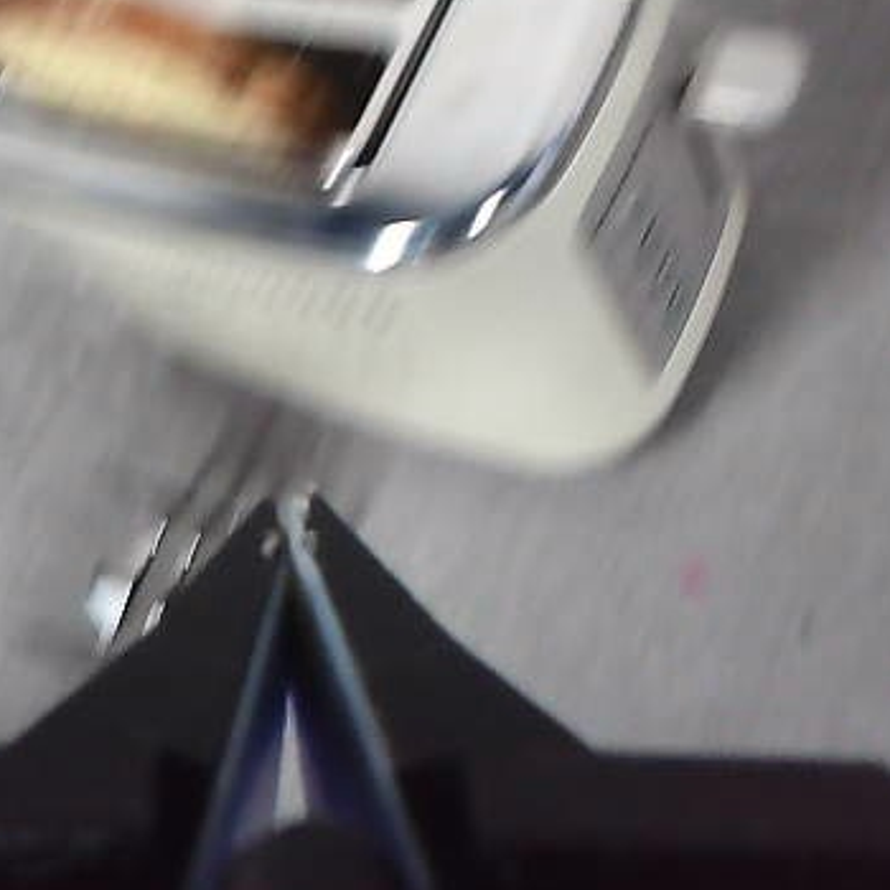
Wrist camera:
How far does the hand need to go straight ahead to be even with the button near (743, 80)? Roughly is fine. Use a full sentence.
Only counting the approach direction, the button near (743, 80) is forward of the fingertip plane by 216 mm.
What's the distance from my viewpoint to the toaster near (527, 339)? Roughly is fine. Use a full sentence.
Judging by eye, the toaster near (527, 339) is 328 mm from the camera.
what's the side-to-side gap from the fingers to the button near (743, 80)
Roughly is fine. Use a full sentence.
The arm's lateral step to align the jaws with the button near (743, 80) is 125 mm to the right.
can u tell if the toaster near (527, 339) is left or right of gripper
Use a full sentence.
In this image, the toaster near (527, 339) sits on the gripper's right.
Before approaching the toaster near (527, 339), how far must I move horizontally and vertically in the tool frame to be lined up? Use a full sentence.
The alignment correction needed for the toaster near (527, 339) in the gripper frame is 67 mm to the right and 55 mm down.
